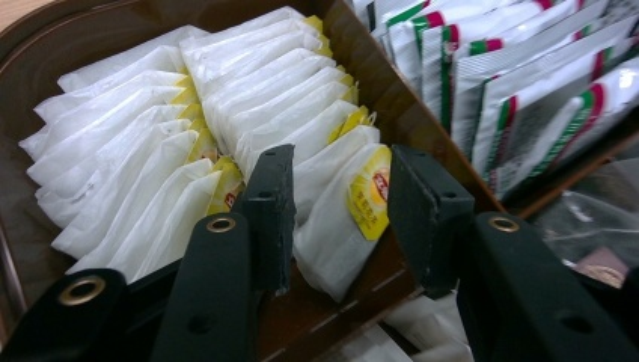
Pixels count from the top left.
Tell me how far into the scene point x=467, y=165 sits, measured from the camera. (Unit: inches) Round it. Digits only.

4

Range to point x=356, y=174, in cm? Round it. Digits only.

12

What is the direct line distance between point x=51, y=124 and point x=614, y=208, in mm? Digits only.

189

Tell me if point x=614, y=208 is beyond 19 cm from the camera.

No.

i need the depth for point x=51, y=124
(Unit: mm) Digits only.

105

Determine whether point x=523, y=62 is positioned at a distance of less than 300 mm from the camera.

Yes.

